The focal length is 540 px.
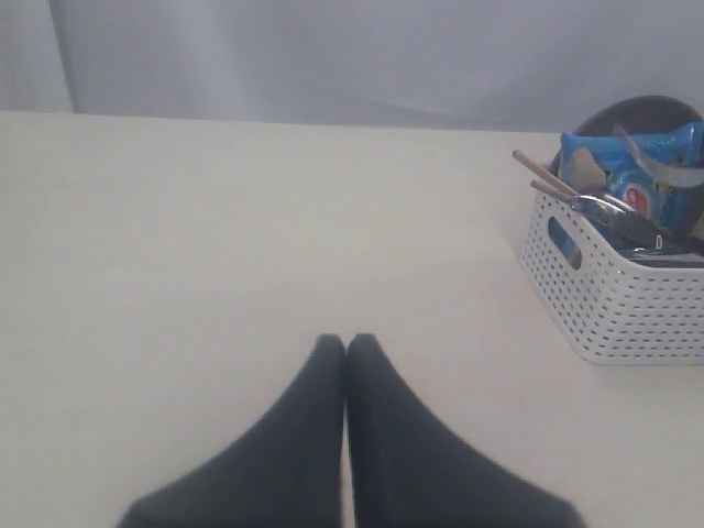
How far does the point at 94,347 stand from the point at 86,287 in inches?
2.35

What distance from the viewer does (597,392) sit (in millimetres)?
355

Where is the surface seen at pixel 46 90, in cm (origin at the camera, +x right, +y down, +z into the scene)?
(-38.9, -19.1, 70.2)

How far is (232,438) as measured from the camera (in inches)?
11.76

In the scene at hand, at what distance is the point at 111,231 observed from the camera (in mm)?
440

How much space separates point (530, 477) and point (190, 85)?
619mm

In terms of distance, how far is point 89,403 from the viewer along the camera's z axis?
30.8cm

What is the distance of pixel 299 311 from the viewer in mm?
387

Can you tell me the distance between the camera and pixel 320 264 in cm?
43.4

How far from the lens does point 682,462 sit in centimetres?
31.8

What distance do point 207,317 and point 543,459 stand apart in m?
0.23

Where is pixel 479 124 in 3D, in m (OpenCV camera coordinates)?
(0.193, -0.172, 0.812)

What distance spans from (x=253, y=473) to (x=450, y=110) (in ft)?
2.54

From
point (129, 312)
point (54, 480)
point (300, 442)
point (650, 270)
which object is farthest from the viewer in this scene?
point (129, 312)

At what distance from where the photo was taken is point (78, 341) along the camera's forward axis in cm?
34.4

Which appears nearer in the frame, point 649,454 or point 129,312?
point 649,454

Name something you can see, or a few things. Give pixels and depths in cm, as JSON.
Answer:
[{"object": "basket", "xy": [616, 297], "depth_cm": 32.6}]

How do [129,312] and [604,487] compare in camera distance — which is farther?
[129,312]
